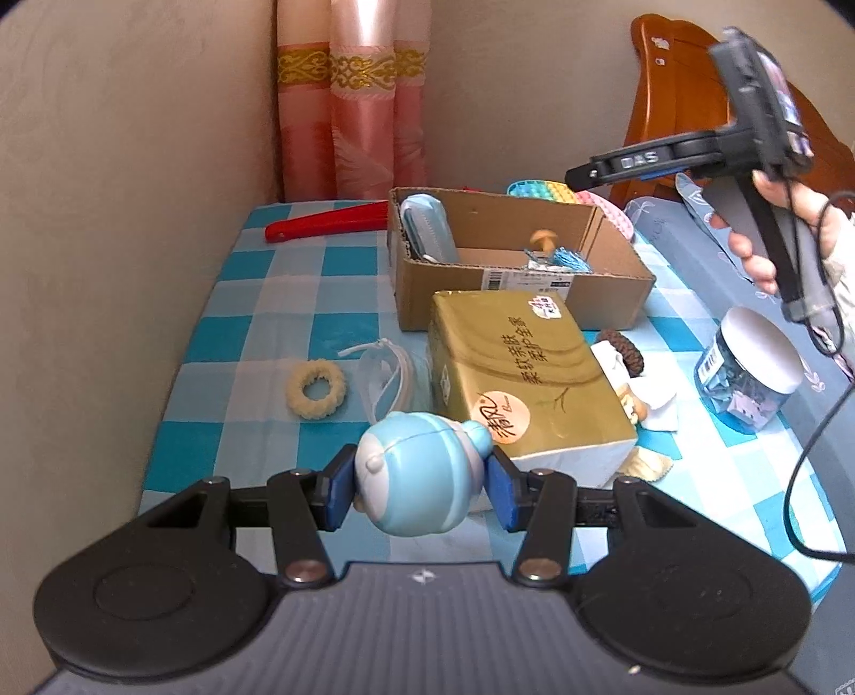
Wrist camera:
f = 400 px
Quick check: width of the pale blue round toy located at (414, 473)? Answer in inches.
1.7 in, roughly.

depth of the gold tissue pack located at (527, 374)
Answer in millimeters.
That's 216 mm.

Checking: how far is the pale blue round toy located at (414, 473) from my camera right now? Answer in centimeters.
Approximately 11.7 cm.

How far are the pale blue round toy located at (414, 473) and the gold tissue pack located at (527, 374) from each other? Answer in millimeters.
About 119 mm apart.

